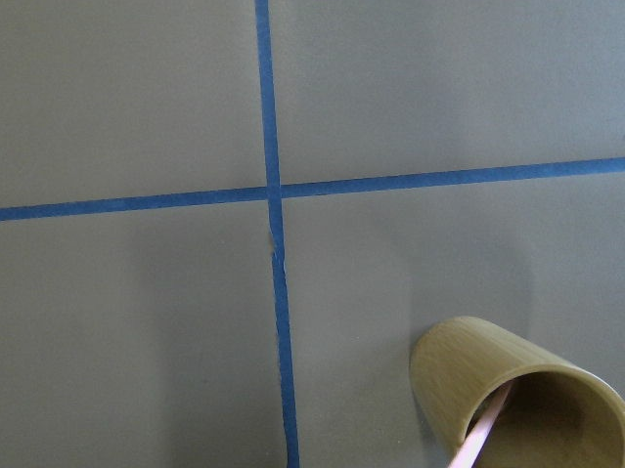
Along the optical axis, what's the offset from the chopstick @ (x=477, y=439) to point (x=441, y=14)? 13 cm
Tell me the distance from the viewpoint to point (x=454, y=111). 34 cm
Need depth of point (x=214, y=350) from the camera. 34 cm
